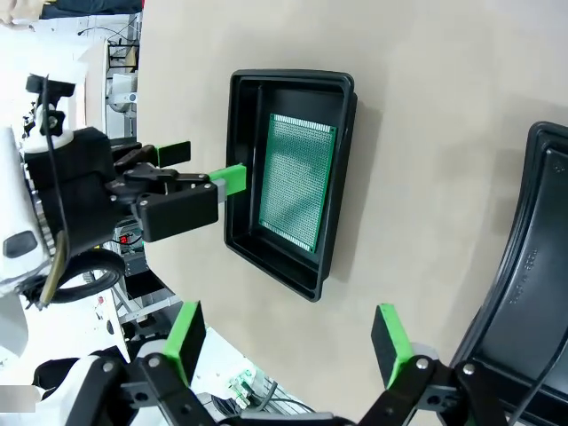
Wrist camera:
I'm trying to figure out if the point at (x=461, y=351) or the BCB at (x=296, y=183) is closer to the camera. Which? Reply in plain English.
Comparing how far the point at (x=461, y=351) and the BCB at (x=296, y=183) are from the camera, the nearer is the point at (x=461, y=351).
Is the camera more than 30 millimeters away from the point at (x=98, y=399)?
yes
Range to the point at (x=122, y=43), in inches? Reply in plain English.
From where the picture was taken, the point at (x=122, y=43) is about 99.4 inches away.
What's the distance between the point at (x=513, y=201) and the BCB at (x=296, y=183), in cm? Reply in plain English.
The BCB at (x=296, y=183) lies at a distance from the point at (x=513, y=201) of about 19.1 centimeters.
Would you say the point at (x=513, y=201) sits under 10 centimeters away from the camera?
no
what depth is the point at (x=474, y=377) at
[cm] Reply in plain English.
In this image, the depth of the point at (x=474, y=377) is roughly 7.9 centimeters.
